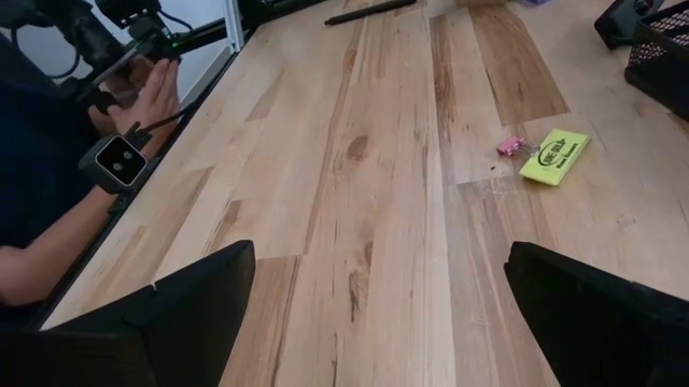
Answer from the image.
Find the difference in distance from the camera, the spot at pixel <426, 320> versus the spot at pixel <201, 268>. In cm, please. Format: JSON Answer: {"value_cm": 9.1}
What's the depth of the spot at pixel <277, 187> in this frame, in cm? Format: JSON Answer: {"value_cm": 29.1}
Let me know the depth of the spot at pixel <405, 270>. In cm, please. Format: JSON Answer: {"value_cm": 19.7}
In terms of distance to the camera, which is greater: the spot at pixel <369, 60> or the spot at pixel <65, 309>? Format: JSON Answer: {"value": "spot at pixel <369, 60>"}
